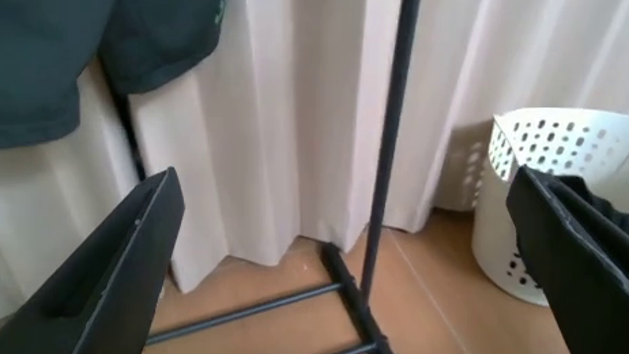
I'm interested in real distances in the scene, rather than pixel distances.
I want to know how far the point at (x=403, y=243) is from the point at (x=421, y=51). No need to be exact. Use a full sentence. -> The vector from the point at (x=403, y=243) to the point at (x=421, y=51) has a length of 51 centimetres.
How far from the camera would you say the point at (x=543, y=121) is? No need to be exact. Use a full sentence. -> Measured from the camera, the point at (x=543, y=121) is 108 centimetres away.
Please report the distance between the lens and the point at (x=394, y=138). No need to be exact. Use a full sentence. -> The image puts the point at (x=394, y=138) at a depth of 66 centimetres.
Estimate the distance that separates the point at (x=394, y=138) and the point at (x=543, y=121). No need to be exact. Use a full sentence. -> The segment joining the point at (x=394, y=138) and the point at (x=543, y=121) has a length of 61 centimetres.
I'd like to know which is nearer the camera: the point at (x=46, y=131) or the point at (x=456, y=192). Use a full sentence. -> Of the point at (x=456, y=192) and the point at (x=46, y=131), the one nearer the lens is the point at (x=46, y=131).
